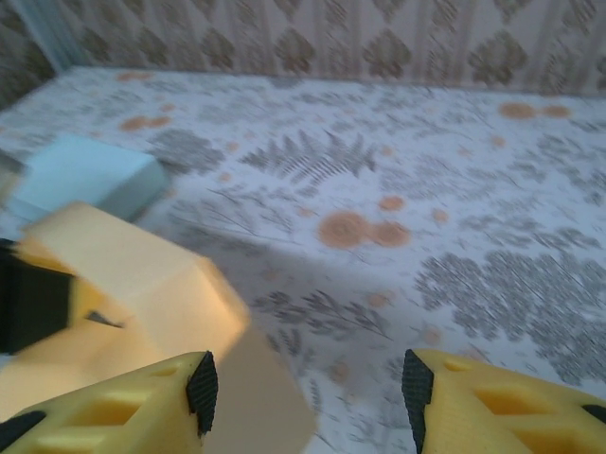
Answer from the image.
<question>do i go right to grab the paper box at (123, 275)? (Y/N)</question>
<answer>N.</answer>
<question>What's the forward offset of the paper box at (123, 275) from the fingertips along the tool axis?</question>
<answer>6.7 centimeters.</answer>
